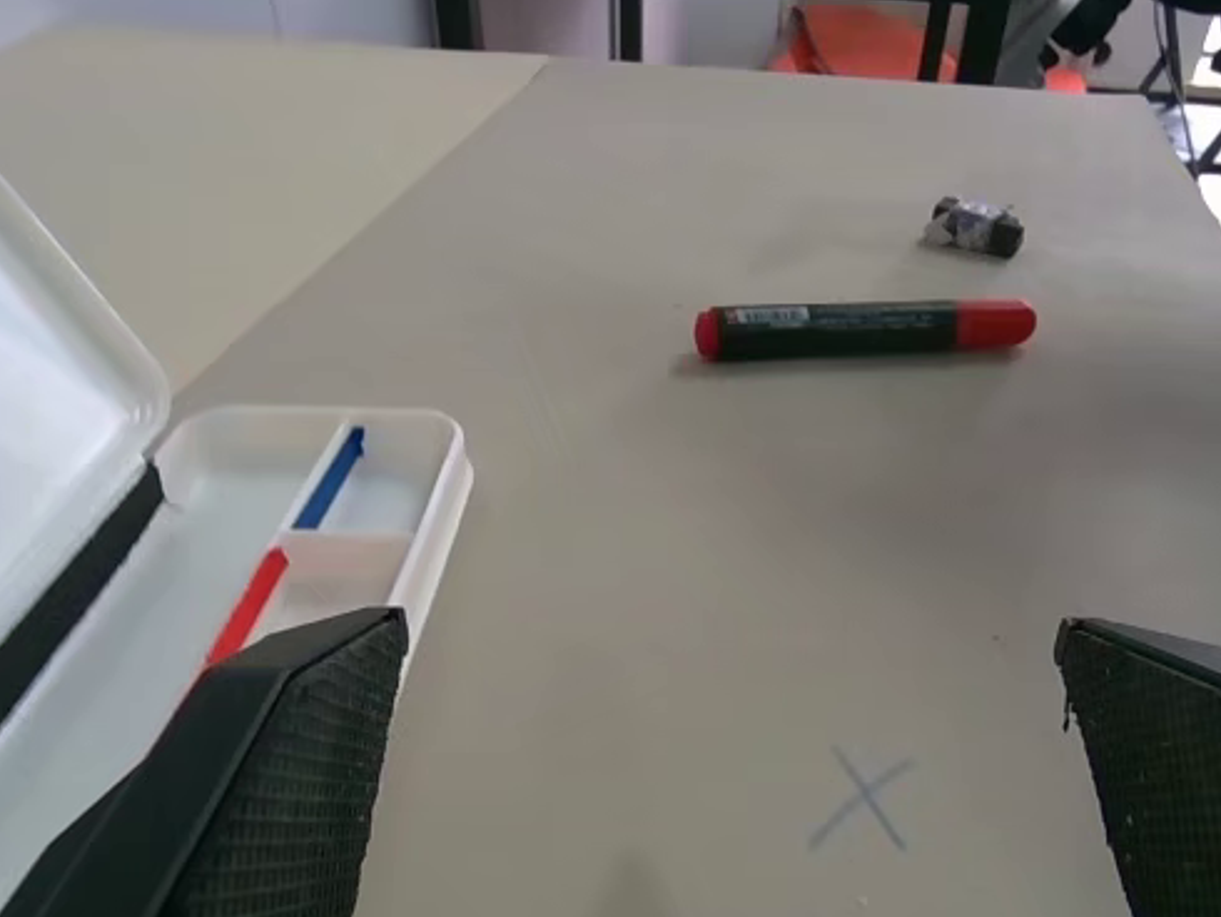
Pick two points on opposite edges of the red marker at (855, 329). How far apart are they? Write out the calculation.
True size ≈ 12.7 cm
Edges: (696, 335), (1034, 323)
Size in pixels = √((1034 − 696)² + (335 − 323)²) = 338 px
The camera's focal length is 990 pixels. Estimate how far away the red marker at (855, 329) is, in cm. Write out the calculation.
Distance from the camera = focal length × true size ÷ size in pixels = 990 × 12.7 ÷ 338 = 37.2 cm
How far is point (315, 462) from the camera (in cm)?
28.9
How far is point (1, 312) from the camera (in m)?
0.239
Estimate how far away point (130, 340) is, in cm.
27.0
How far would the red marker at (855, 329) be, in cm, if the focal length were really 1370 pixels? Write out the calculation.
Distance from the camera = focal length × true size ÷ size in pixels = 1370 × 12.7 ÷ 338 = 51.5 cm
